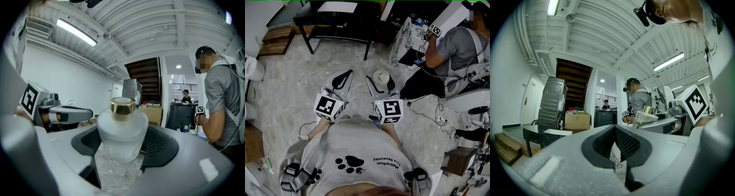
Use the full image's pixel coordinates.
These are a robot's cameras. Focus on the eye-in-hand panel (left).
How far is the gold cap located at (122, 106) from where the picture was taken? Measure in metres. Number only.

0.06

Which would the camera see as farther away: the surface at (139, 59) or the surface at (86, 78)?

surface at (86, 78)

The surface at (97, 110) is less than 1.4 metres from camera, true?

No

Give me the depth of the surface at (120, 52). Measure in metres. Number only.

1.52

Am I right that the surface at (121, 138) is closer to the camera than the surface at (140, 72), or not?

Yes

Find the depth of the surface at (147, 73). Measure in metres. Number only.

2.13

